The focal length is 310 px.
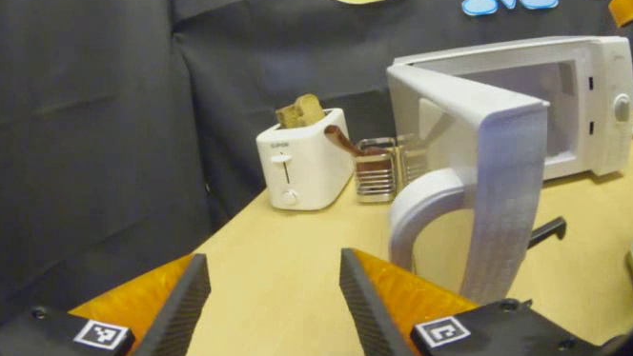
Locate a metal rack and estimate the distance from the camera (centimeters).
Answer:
(377,168), 56.0 centimeters

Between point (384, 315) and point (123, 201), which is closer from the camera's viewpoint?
point (384, 315)

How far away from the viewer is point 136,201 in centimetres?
75.3

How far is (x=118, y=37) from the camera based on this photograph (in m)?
0.638

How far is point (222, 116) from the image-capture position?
0.948 m

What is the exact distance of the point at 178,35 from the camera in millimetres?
830

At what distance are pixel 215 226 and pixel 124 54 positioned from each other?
740 mm

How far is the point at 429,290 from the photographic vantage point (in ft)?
0.376

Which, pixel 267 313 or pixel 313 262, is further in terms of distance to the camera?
pixel 313 262

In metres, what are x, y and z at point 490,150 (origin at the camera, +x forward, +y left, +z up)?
(0.118, -0.076, 0.009)

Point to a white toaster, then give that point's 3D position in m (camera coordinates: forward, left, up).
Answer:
[303,158], at (0.548, 0.023, 0.040)

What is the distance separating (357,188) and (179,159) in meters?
0.582

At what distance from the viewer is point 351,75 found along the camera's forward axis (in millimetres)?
843

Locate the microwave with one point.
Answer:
(578, 106)

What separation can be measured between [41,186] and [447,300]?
0.799 meters

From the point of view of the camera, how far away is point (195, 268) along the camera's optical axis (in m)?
0.132

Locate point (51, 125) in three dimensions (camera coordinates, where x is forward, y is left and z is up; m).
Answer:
(0.515, 0.629, 0.108)

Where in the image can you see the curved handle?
[420,210]

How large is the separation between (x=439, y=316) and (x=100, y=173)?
0.818 metres

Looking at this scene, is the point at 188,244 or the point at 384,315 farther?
the point at 188,244

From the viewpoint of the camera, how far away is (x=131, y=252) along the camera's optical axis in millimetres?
736
